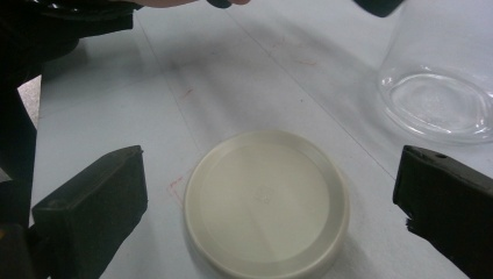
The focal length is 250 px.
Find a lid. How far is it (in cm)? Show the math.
Position in the image: (268, 201)
Opposite edges: (185, 204), (348, 204)
Apparent size = 348 - 185 = 163 px
True size ≈ 7.8 cm
Depth = focal length * true size / apparent size = 250 * 7.8 / 163 = 12.0 cm
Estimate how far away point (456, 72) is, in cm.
19.1
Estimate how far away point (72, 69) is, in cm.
24.2
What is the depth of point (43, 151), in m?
0.181
